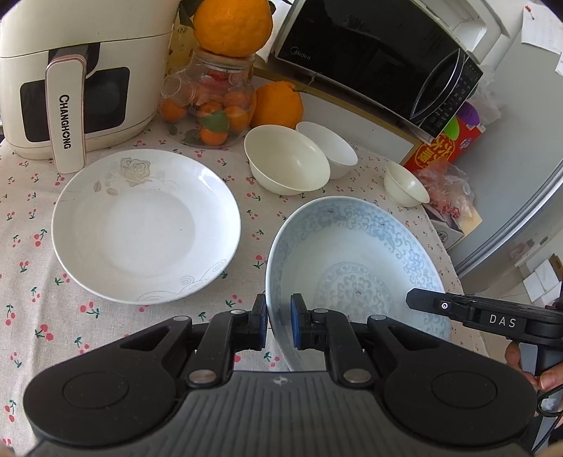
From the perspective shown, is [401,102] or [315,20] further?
[401,102]

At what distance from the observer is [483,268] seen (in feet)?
2.557

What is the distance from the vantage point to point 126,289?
175 millimetres

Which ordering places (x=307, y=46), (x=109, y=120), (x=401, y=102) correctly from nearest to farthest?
(x=109, y=120) → (x=307, y=46) → (x=401, y=102)

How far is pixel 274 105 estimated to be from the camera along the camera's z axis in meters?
0.365

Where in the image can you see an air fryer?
[76,76]

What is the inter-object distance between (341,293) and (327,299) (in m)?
0.014

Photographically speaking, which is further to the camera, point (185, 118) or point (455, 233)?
point (455, 233)

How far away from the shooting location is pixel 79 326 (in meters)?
0.147

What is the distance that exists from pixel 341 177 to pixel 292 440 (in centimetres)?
43.2

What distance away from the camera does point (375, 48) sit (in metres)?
0.373

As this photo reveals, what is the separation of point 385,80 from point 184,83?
398mm

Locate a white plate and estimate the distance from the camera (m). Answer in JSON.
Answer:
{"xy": [146, 225], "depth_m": 0.223}

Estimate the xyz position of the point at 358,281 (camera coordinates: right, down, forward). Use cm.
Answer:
(6.3, 3.4, 20.1)

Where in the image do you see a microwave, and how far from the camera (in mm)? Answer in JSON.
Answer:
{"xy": [373, 58], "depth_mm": 390}

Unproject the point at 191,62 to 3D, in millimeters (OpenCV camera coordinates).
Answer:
(-110, -222, 261)

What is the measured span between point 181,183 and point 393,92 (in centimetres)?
46.6

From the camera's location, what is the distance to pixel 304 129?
39.4 cm

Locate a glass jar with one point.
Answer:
(211, 102)

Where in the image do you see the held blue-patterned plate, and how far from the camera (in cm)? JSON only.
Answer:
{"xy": [355, 267], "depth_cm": 20.7}

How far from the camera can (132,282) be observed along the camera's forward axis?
0.609 feet

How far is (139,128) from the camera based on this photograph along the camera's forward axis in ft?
0.904
